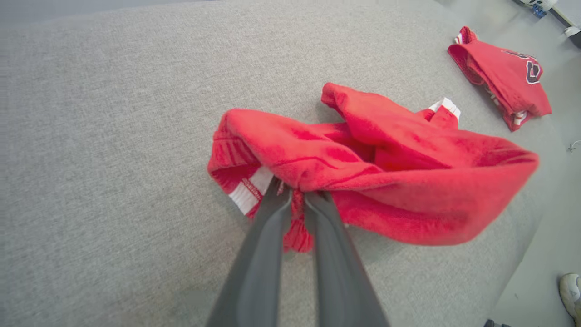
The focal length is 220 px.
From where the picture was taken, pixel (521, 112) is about 32 cm away.
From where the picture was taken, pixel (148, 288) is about 13 cm away.
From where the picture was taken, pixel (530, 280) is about 26 cm away.
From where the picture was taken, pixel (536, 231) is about 29 cm away.
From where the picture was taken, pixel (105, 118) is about 17 cm away.
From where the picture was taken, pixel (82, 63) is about 18 cm away.
